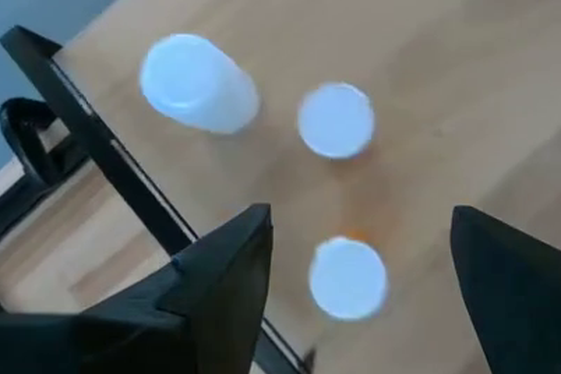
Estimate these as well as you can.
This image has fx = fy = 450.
Which way, left or right, would the white cap at (x=346, y=277) travel in the picture if someone kicked it straight at the white bottle at (x=197, y=88)?
left
Suppose the frame gets spun around a half turn. Would the white bottle at (x=197, y=88) then be to the right or left of the white cap at (x=346, y=277)?
right
